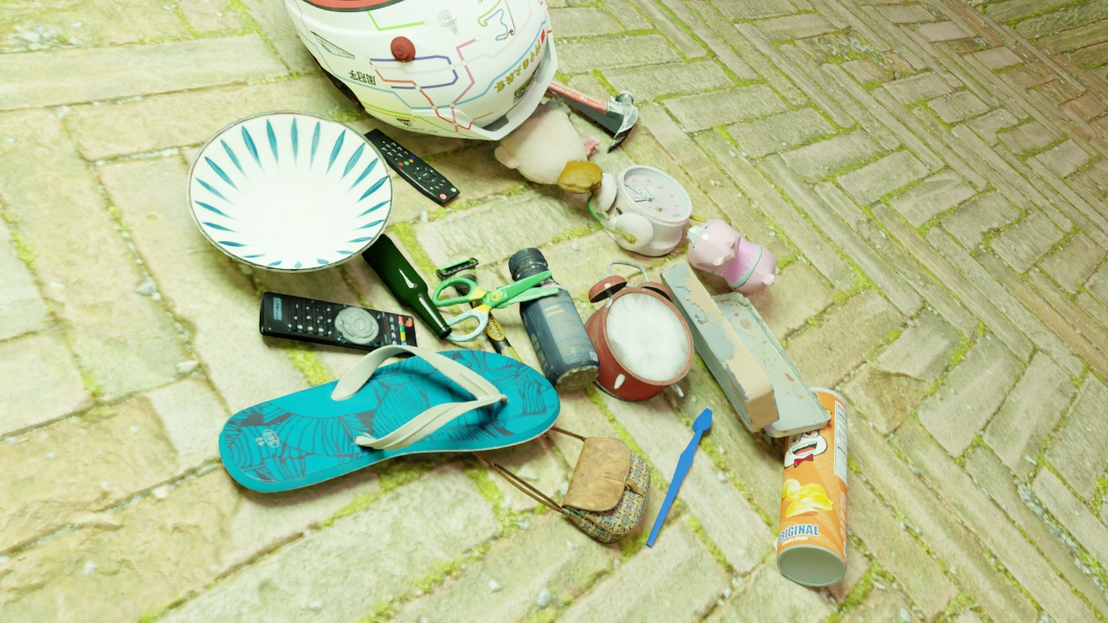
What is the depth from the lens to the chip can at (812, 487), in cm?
81.2
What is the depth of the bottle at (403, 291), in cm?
77.0
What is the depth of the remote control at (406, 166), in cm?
90.4
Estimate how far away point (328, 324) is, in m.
0.706
